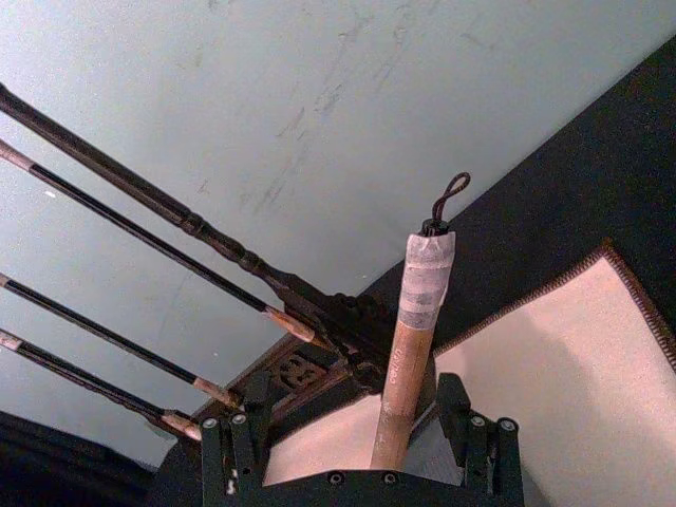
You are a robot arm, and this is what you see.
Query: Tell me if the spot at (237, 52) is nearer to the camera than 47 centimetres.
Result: Yep
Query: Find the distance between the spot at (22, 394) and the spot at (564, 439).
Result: Around 97.0 centimetres
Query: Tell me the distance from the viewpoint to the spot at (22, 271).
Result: Around 57.3 centimetres
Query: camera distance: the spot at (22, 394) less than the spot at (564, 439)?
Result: Nope
